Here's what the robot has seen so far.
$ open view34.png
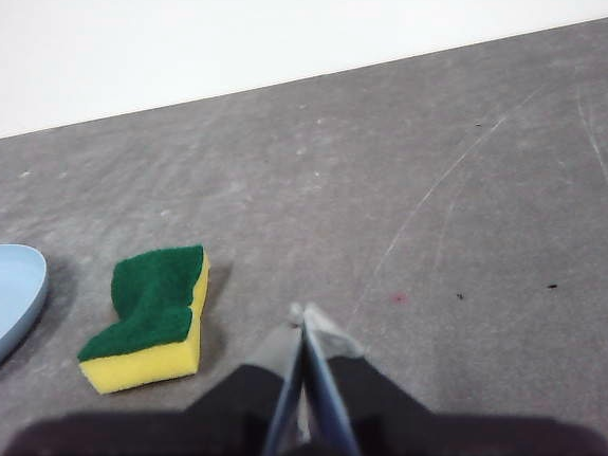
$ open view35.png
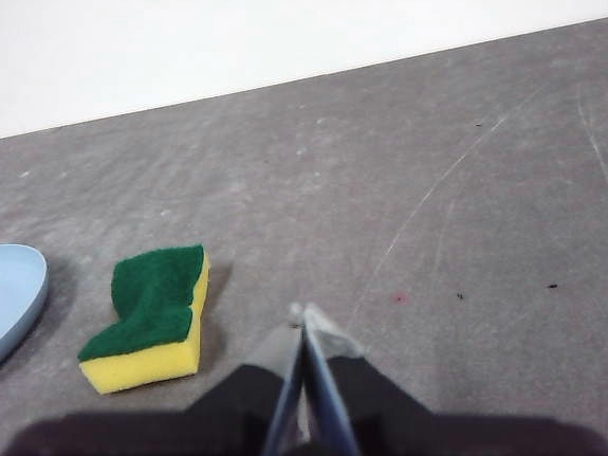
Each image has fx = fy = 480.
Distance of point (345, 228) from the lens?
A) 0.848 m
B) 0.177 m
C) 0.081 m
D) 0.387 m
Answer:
D
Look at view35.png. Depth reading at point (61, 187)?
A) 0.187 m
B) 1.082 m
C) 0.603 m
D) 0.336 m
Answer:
C
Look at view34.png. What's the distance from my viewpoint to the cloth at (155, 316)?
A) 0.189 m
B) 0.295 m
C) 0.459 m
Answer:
B
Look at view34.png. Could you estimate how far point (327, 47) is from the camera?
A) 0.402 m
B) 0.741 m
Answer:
B
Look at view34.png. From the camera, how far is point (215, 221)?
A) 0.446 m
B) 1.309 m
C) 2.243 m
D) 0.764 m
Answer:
A
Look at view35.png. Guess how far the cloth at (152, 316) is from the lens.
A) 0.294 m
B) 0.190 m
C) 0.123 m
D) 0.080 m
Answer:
A
